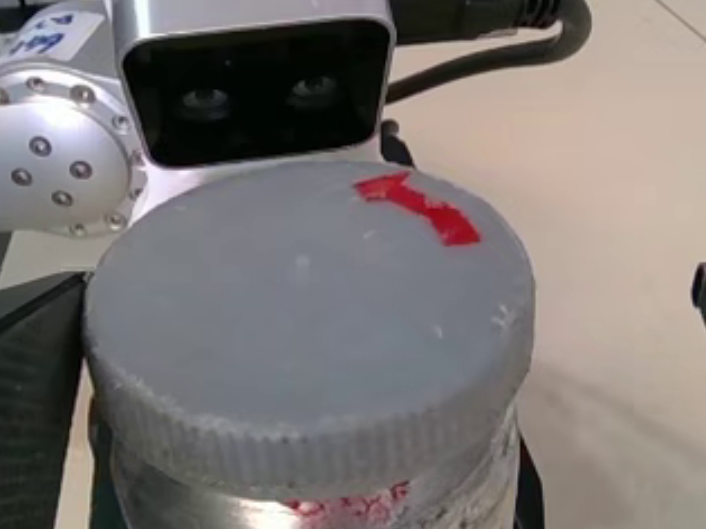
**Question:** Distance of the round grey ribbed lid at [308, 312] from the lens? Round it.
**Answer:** Approximately 9 centimetres

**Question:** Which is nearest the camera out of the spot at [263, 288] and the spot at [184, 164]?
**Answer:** The spot at [263, 288]

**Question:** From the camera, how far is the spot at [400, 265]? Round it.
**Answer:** Approximately 9 centimetres

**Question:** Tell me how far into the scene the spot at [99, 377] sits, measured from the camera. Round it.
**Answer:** Approximately 9 centimetres

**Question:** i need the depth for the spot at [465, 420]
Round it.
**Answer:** Approximately 8 centimetres

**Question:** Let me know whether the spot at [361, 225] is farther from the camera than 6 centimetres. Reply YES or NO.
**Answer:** YES

